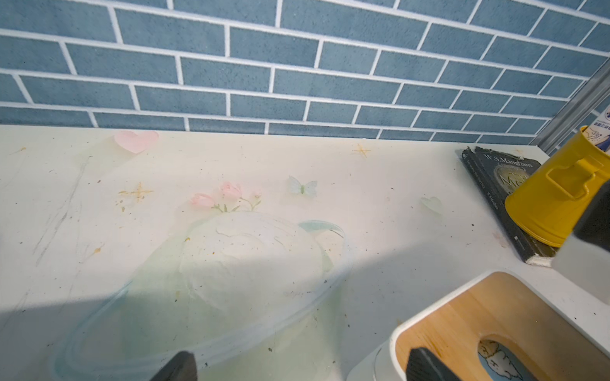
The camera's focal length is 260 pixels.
Q1. How far does the camera sit from the point at x=411, y=74 (cm)? No need to be exact. Use a full sentence.
A1. The distance between the lens and the point at x=411, y=74 is 43 cm.

Q2. Of the two, the point at x=380, y=98 and the point at x=544, y=378, which is closest to the camera? Use a full sentence.
A2. Of the point at x=380, y=98 and the point at x=544, y=378, nearest the camera position is the point at x=544, y=378.

Q3. Say the depth of the point at x=517, y=41. Answer in cm. No need to be exact. Use a full sentence.
A3. The point at x=517, y=41 lies at roughly 44 cm from the camera.

Q4. Which of these two is further from the camera: the point at x=304, y=64, the point at x=467, y=170? Use a full sentence.
A4. Comparing the point at x=467, y=170 and the point at x=304, y=64, the more distant object is the point at x=467, y=170.

Q5. So how far away from us is the point at x=203, y=198 in this picture (cm)? No need to be exact. Use a full sentence.
A5. Relative to the camera, the point at x=203, y=198 sits at a depth of 30 cm.

